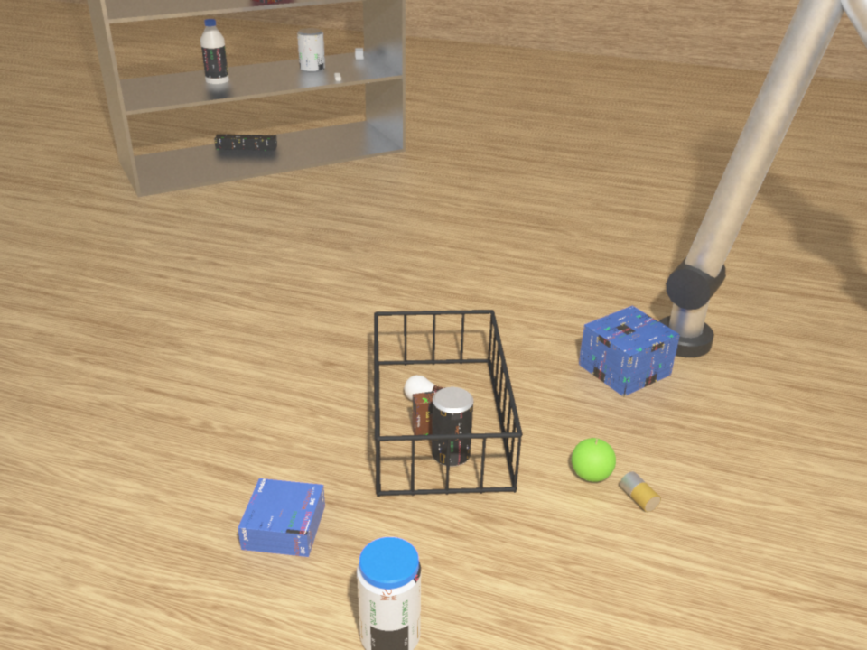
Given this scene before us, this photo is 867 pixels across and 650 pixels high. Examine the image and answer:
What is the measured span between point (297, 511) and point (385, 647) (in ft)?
0.849

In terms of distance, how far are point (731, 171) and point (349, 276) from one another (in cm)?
86.2

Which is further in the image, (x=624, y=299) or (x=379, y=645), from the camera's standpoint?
(x=624, y=299)

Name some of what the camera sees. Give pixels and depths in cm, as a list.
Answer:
- box [282,517]: 122.3 cm

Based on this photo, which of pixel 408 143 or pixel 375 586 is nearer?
pixel 375 586

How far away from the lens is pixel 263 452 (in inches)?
55.54

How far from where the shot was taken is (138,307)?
5.878 ft

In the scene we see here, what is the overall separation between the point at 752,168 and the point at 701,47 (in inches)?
87.24

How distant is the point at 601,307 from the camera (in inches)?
71.80

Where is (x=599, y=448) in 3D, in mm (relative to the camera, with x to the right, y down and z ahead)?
(265, 197, 1337)

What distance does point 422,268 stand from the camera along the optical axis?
195.6 cm

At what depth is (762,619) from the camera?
1143 millimetres

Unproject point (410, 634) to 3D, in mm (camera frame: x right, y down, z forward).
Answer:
(-29, 395, 1065)

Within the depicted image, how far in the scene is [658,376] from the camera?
1.593 metres

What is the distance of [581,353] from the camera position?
1.623m

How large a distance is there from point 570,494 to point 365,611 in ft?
1.424

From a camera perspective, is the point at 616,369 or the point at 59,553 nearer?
the point at 59,553

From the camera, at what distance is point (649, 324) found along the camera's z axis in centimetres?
159.1
